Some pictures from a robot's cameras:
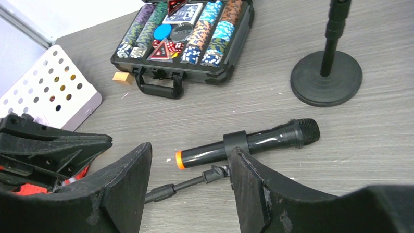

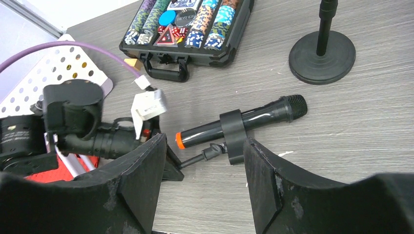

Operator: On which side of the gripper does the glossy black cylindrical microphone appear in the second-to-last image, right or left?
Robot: Right.
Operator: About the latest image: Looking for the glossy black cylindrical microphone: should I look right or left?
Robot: Right.
